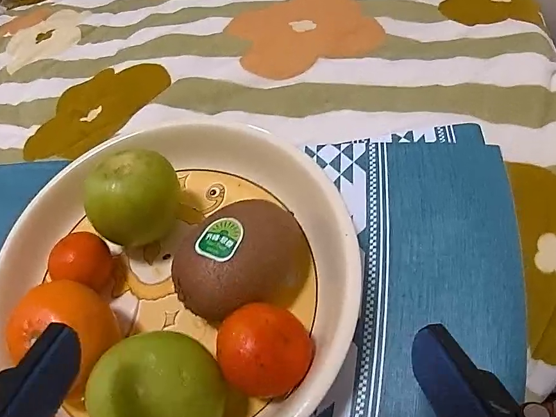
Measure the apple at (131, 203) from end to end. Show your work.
True size ≈ 5.0 cm
Opposite edges: (131, 150), (131, 246)
Size in the image = 246 - 150 = 96 px
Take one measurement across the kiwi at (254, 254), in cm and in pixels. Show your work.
True size ≈ 6.2 cm
Opposite edges: (171, 275), (305, 242)
Size in the image = √((305 - 171)² + (275 - 242)²) = 138 px
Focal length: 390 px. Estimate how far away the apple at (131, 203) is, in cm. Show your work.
Distance from the camera = focal length × true size / size in the image = 390 × 5.0 / 96 = 20.3 cm
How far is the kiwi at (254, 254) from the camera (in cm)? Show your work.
Distance from the camera = focal length × true size / size in the image = 390 × 6.2 / 138 = 17.5 cm
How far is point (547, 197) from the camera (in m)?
0.35
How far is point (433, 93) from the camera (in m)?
0.49
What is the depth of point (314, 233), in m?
0.19
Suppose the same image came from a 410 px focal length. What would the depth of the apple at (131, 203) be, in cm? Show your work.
Distance from the camera = focal length × true size / size in the image = 410 × 5.0 / 96 = 21.4 cm
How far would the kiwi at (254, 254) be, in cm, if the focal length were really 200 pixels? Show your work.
Distance from the camera = focal length × true size / size in the image = 200 × 6.2 / 138 = 9.0 cm
